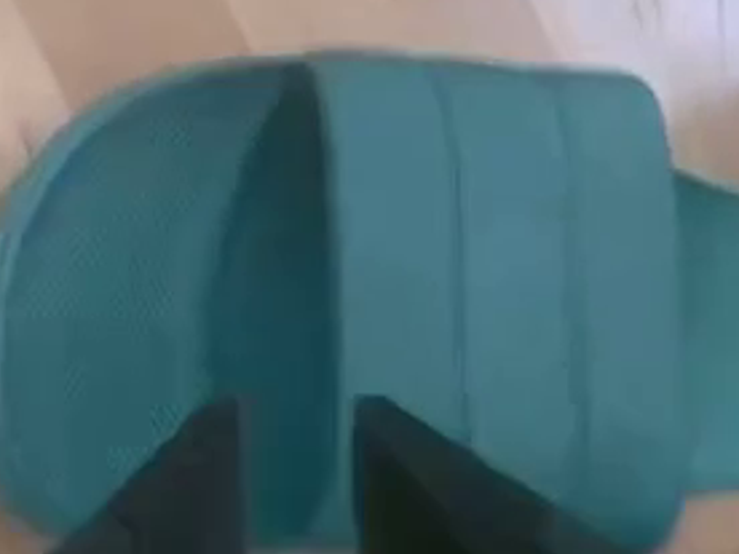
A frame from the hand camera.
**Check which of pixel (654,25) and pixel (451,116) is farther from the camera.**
Pixel (654,25)

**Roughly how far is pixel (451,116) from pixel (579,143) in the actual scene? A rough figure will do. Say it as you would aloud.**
Three centimetres

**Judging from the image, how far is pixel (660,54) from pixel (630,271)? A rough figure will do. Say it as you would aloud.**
Fifteen centimetres

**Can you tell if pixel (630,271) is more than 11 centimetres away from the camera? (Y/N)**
Y

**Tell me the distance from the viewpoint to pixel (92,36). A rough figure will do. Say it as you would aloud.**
Nineteen centimetres

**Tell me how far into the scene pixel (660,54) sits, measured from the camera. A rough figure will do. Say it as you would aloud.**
Thirty centimetres

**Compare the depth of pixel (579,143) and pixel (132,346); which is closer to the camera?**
Pixel (132,346)

